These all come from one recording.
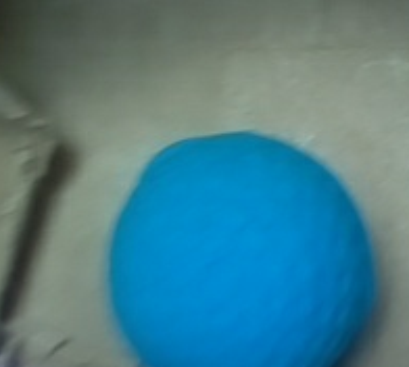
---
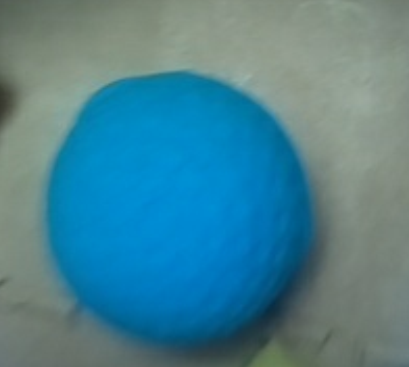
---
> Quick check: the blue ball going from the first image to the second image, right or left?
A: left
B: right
A
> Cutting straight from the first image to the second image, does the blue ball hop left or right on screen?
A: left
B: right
A
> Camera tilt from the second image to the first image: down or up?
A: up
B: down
A
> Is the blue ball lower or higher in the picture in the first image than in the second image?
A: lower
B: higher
A
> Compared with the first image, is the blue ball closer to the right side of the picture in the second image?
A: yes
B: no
B
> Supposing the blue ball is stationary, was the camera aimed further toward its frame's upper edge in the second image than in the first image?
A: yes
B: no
B
